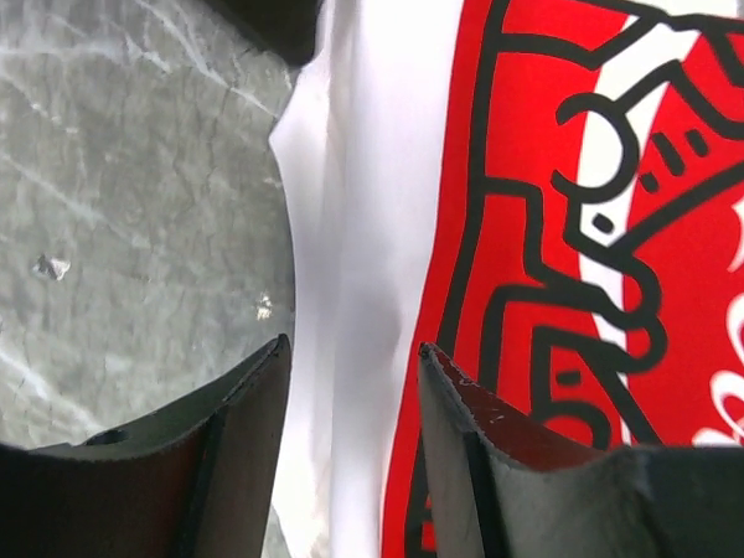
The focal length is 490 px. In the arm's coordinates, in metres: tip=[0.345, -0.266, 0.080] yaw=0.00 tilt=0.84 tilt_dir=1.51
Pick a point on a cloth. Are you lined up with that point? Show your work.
Cloth: at (527, 179)
Where the gripper would land if lowered straight down: (350, 333)
Gap right in the image ≈ 0.068 m
Gap up in the image ≈ 0.061 m
Image right, in the arm's axes = (cos(yaw), sin(yaw)) = (cos(0.00), sin(0.00)) = (1.000, 0.000)
Image up, in the arm's axes = (-sin(yaw), cos(yaw)) = (0.000, 1.000)
Move = gap right × image right + gap up × image up = 0.068 × (1.000, 0.000) + 0.061 × (0.000, 1.000) = (0.068, 0.061) m
New position = tip + move = (0.345, -0.266) + (0.068, 0.061) = (0.413, -0.205) m
Distance to move = √(0.068² + 0.061²) = 0.091 m
Lined up (within 0.02 m)? 0.091 ≥ 0.02, so no
